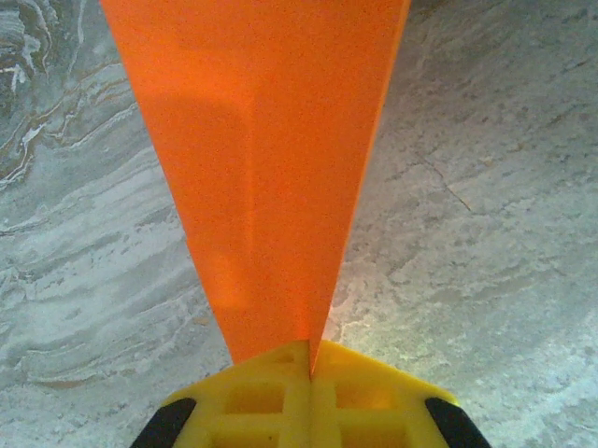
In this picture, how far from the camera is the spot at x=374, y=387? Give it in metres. The depth is 0.071m.
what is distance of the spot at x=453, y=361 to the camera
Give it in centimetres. It's roughly 9.3cm from the lens.
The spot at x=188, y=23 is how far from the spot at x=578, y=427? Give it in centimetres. It comes to 14.8cm.
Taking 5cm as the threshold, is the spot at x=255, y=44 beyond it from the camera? Yes.
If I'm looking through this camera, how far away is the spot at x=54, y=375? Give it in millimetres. About 123mm from the camera.
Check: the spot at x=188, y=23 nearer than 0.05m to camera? No.
